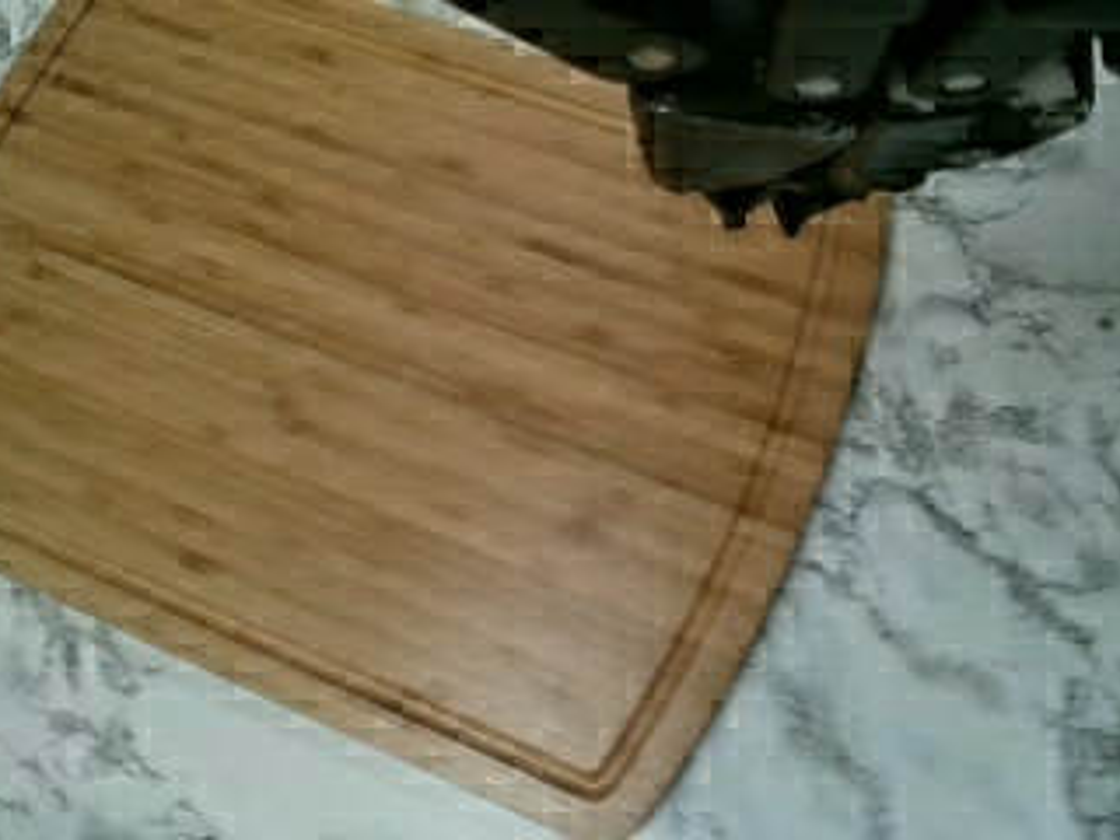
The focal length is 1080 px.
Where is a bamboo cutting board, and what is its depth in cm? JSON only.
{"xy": [341, 383], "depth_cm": 45.5}
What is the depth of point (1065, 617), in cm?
41.5
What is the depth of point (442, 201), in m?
0.470
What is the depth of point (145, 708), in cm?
45.3
